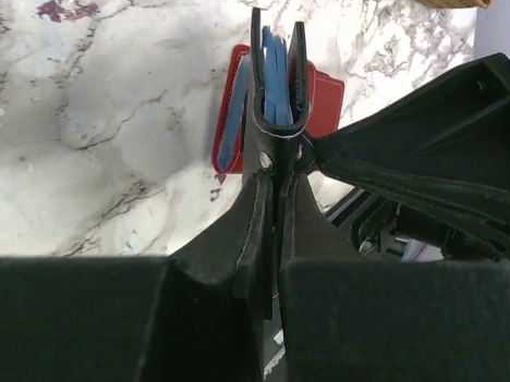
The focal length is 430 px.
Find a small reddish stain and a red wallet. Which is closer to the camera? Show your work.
Small reddish stain: pixel (52, 9), depth ≈ 17.4 cm
Red wallet: pixel (326, 90), depth ≈ 30.9 cm
Depths: 17.4 < 30.9
Answer: small reddish stain
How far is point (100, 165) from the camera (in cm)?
20.5
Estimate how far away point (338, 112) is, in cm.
32.7
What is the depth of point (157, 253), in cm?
24.3
